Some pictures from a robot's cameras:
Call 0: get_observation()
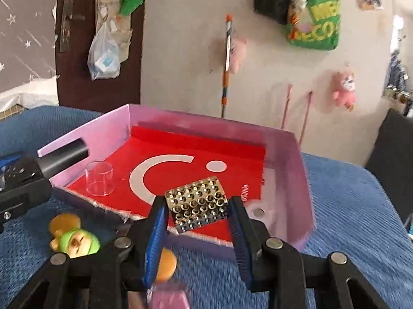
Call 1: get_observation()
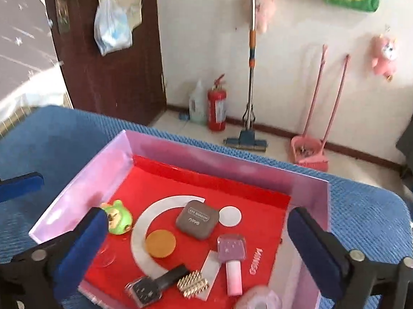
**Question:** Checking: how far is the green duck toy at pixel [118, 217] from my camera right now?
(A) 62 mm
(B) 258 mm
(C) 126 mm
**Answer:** B

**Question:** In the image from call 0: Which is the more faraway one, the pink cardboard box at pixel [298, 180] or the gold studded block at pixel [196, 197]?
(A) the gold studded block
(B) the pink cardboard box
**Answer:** B

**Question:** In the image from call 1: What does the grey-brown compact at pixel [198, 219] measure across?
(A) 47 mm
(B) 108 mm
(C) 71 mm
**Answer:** A

